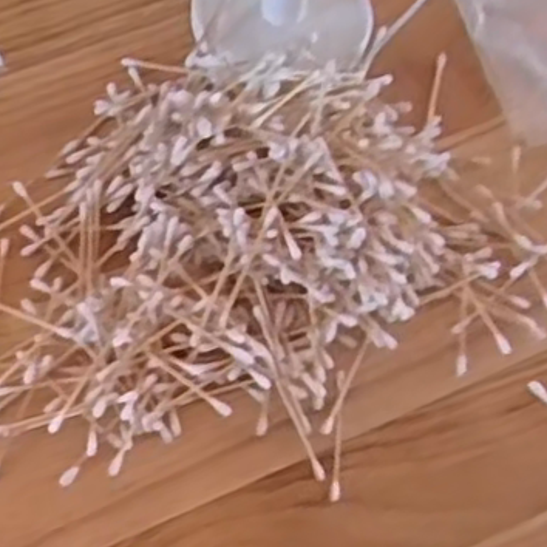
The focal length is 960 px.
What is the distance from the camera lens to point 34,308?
51.2 cm

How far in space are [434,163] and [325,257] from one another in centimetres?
8.0

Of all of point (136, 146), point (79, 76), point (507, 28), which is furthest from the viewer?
point (507, 28)

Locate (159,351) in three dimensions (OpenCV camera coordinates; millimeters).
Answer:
(-60, 41, 499)

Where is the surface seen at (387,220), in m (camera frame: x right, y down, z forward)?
(0.060, -0.028, 0.522)

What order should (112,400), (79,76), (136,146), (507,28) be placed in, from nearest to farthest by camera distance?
(112,400), (136,146), (79,76), (507,28)

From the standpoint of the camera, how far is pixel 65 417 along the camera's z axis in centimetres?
47.8

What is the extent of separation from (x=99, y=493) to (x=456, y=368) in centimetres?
20.5

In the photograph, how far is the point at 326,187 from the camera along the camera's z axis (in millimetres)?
518

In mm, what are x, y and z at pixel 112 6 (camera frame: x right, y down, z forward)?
(-105, -172, 623)

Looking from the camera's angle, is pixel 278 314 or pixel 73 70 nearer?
pixel 278 314

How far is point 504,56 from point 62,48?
28.6cm

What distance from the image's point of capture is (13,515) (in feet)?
1.512

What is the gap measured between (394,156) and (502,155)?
105mm

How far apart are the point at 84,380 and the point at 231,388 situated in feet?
0.251

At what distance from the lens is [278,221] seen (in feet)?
1.657

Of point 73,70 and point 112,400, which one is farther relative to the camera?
point 73,70

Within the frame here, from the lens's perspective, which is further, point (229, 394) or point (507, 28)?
point (507, 28)

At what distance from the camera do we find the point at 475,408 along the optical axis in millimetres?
521

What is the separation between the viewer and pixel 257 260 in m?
0.506

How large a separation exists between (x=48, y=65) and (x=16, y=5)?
5.0 centimetres

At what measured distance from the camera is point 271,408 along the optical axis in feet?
1.649

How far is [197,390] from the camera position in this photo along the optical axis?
0.486 m
